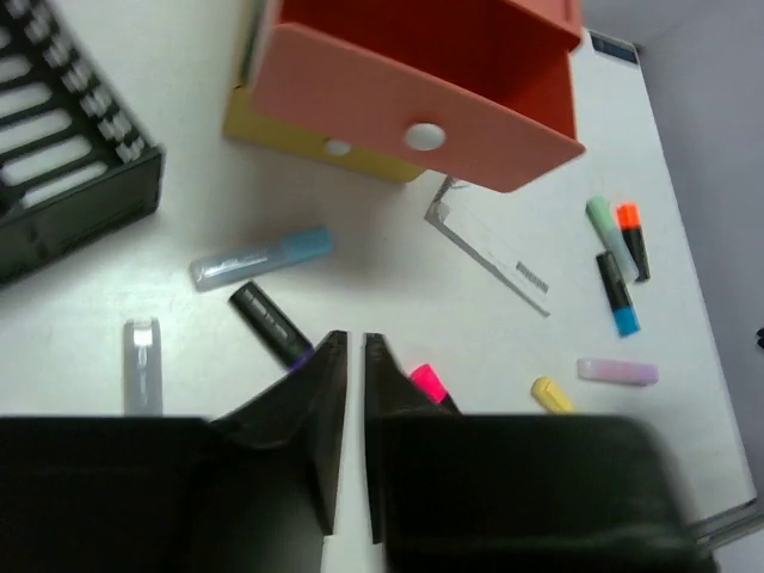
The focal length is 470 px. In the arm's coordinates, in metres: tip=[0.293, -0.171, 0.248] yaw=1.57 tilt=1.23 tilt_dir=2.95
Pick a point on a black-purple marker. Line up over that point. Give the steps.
Black-purple marker: at (282, 337)
Spot straight below the gripper: (216, 395)
Error right in the picture ≈ 0.043 m
Error up in the picture ≈ 0.046 m
Picture right, in the arm's axes = (cos(yaw), sin(yaw)) = (cos(1.57), sin(1.57)) = (0.001, 1.000)
Picture up, in the arm's axes = (-sin(yaw), cos(yaw)) = (-1.000, 0.001)
Move = error right · picture right + error up · picture up = 0.043 · (0.001, 1.000) + 0.046 · (-1.000, 0.001) = (-0.046, 0.043) m
Goal = tip + move = (0.293, -0.171) + (-0.046, 0.043) = (0.247, -0.128) m
Distance to move = √((-0.046)² + 0.043²) = 0.063 m
Lined up already (within 0.02 m)? 0.063 ≥ 0.02, so no
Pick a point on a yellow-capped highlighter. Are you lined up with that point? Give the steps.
Yellow-capped highlighter: at (544, 390)
Spot straight below the gripper: (216, 395)
Error right in the picture ≈ 0.323 m
Error up in the picture ≈ 0.017 m
Picture right, in the arm's axes = (cos(yaw), sin(yaw)) = (cos(1.57), sin(1.57)) = (0.001, 1.000)
Picture up, in the arm's axes = (-sin(yaw), cos(yaw)) = (-1.000, 0.001)
Move = error right · picture right + error up · picture up = 0.323 · (0.001, 1.000) + 0.017 · (-1.000, 0.001) = (-0.017, 0.323) m
Goal = tip + move = (0.293, -0.171) + (-0.017, 0.323) = (0.276, 0.152) m
Distance to move = √((-0.017)² + 0.323²) = 0.323 m
Lined up (within 0.02 m)? 0.323 ≥ 0.02, so no
